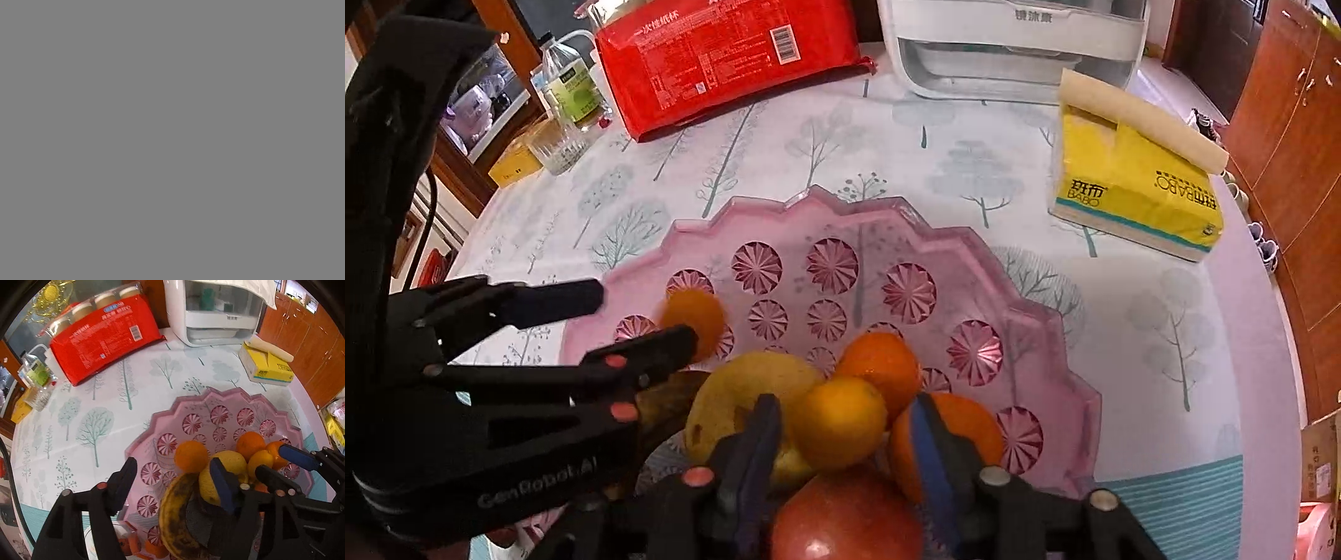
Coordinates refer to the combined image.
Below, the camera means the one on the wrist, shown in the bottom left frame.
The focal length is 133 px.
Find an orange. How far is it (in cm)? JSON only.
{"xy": [191, 456], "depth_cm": 14.9}
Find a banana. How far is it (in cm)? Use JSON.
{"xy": [174, 512], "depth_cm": 12.2}
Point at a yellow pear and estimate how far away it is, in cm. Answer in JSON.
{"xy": [228, 463], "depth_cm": 13.5}
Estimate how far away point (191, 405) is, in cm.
16.9
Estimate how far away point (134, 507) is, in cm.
12.5
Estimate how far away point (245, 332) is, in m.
0.277
